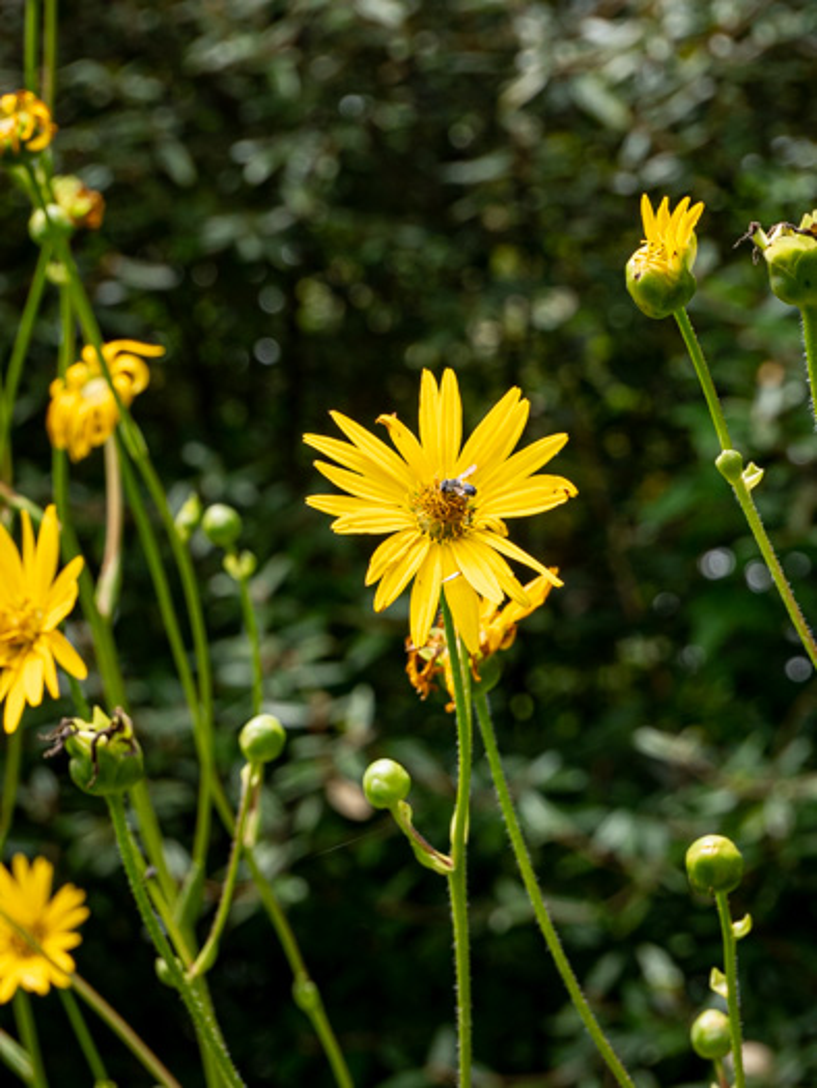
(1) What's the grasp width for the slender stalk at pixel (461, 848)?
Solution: 0.3cm
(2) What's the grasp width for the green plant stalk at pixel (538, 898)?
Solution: 0.3cm
